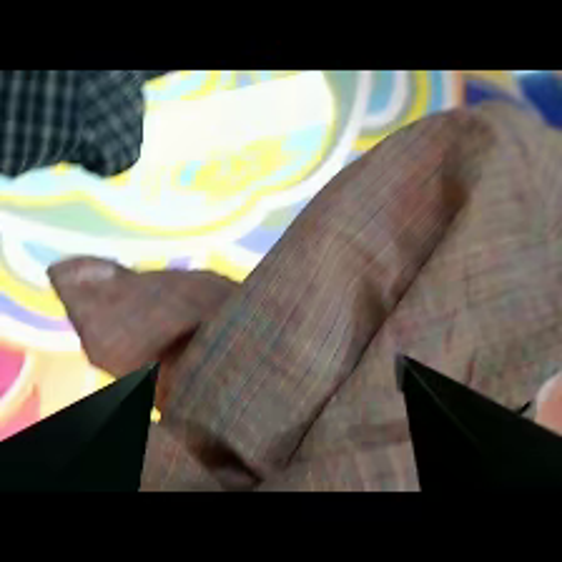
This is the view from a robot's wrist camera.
Let me know the depth of the point at (344, 94).

19 inches

Ranking the point at (33, 101) and the point at (538, 94) by distance from the camera, which comes out farther?

the point at (538, 94)

Farther one, the point at (302, 184) or the point at (41, 392)?

the point at (302, 184)

Please report the distance between the lens and the point at (141, 159).

17 inches

Find the depth of the point at (26, 287).

16 inches

